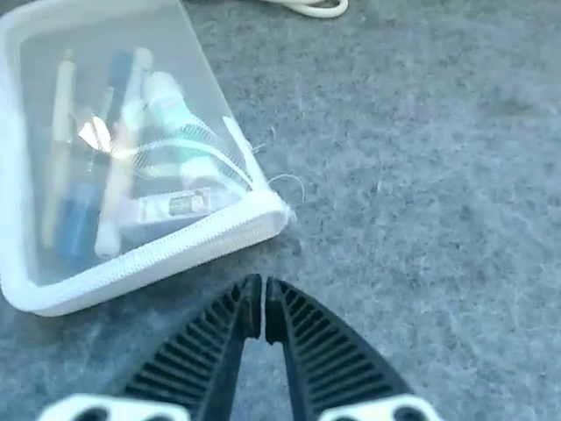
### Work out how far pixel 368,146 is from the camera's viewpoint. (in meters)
0.214 m

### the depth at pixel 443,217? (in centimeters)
19.4 cm

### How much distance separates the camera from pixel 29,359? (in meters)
0.168 m

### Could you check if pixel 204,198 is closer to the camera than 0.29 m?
yes

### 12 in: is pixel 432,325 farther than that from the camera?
no

